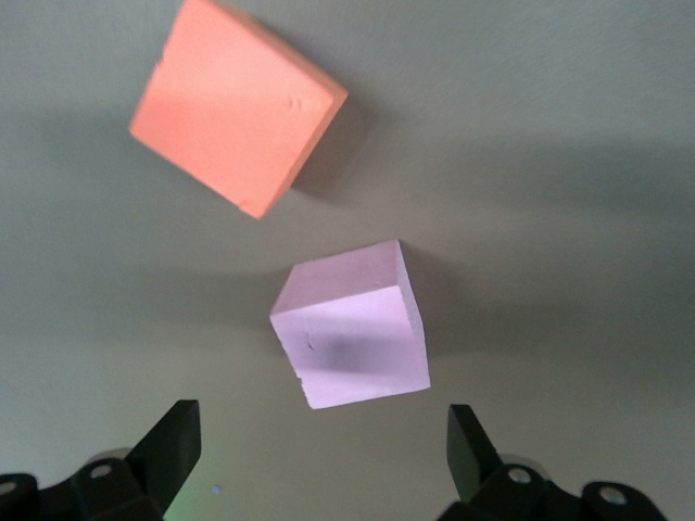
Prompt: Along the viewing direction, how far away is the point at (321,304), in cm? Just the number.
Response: 19.4

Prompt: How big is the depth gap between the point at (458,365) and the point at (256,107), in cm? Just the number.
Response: 11.0

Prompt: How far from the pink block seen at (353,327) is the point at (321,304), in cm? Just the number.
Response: 1.8

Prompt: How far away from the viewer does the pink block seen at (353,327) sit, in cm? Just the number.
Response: 19.7

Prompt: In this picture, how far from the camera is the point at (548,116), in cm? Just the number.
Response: 20.5

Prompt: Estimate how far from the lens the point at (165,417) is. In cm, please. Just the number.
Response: 13.3

